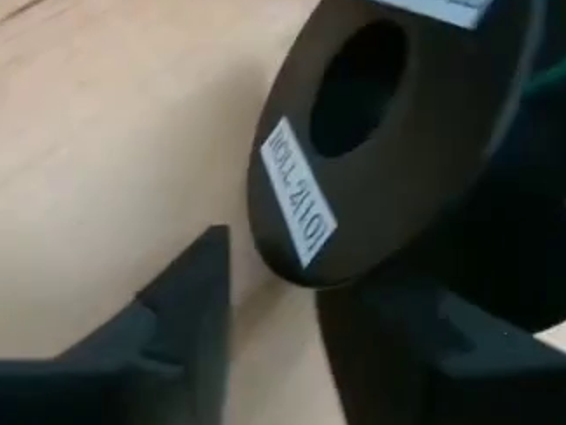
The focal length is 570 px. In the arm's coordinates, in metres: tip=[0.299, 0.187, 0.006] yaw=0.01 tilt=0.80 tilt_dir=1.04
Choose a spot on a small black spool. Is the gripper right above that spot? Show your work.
Small black spool: at (434, 190)
Going straight down, the gripper lands at: (254, 251)
Gap right in the image ≈ -0.009 m, ignoring height (the point only appears right of the landing spot because of the viewpoint)
Gap up in the image ≈ -0.001 m
Image right, in the arm's axes = (cos(yaw), sin(yaw)) = (cos(0.01), sin(0.01)) = (1.000, 0.010)
Image up, in the arm's axes = (-sin(yaw), cos(yaw)) = (-0.010, 1.000)
Move = gap right × image right + gap up × image up = -0.009 × (1.000, 0.010) + (-0.001) × (-0.010, 1.000) = (-0.009, -0.001) m
New position = tip + move = (0.299, 0.187) + (-0.009, -0.001) = (0.290, 0.186) m
Distance to move = √((-0.009)² + (-0.001)²) = 0.009 m
Lined up (within 0.02 m)? 0.009 < 0.02, so yes
